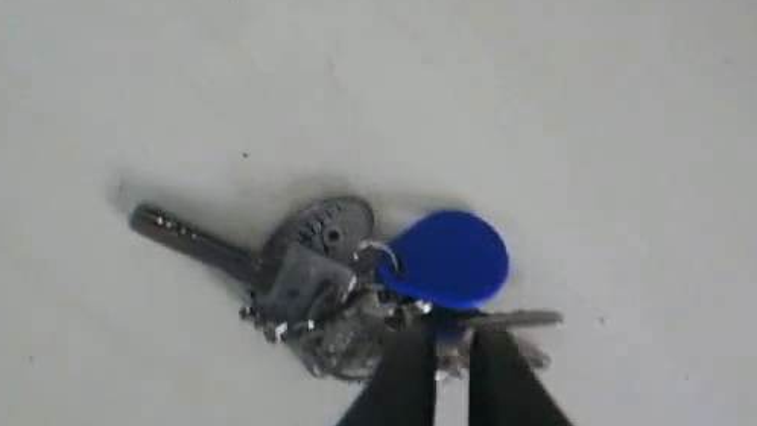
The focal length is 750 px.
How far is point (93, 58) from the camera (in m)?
0.200
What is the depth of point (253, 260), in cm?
20.7
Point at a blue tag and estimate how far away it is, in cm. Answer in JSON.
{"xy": [455, 262], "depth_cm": 21.7}
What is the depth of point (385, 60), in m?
0.219
